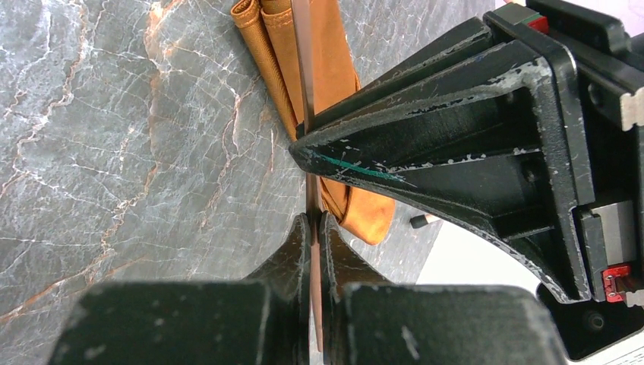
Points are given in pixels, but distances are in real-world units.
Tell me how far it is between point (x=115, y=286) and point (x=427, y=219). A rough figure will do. ~0.53 metres
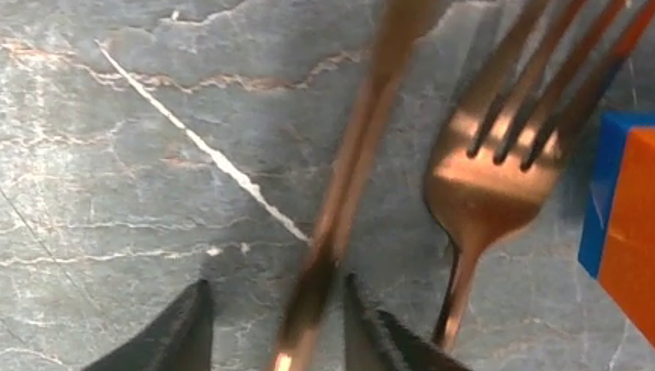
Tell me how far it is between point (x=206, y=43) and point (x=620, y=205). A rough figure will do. ~0.08 metres
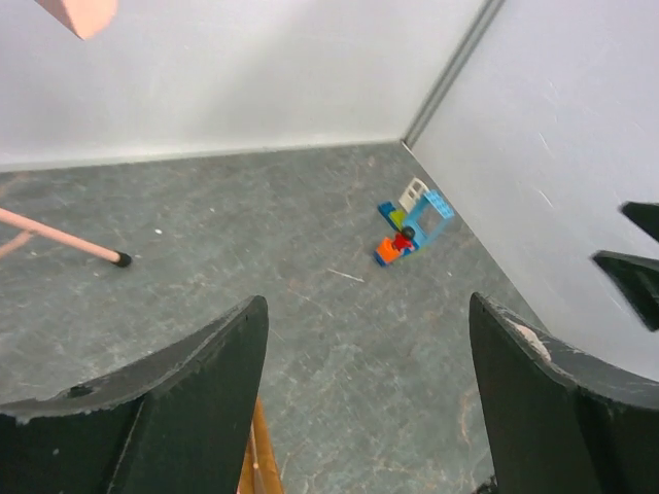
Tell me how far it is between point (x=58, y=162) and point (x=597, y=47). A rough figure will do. ~0.91 metres
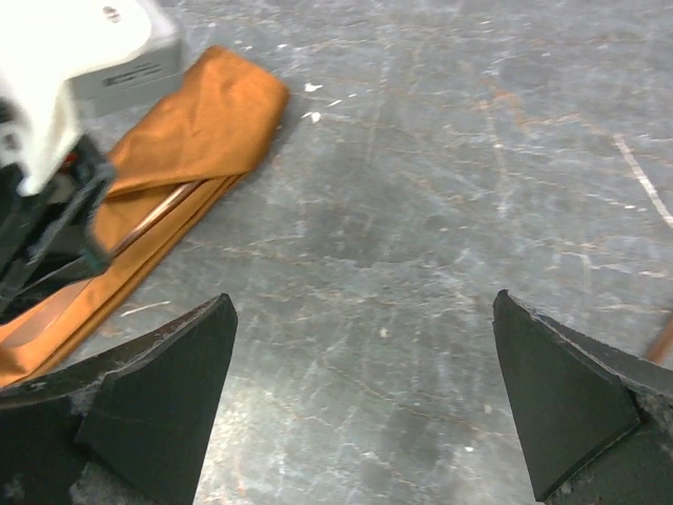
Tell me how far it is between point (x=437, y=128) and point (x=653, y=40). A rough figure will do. ~0.16 metres
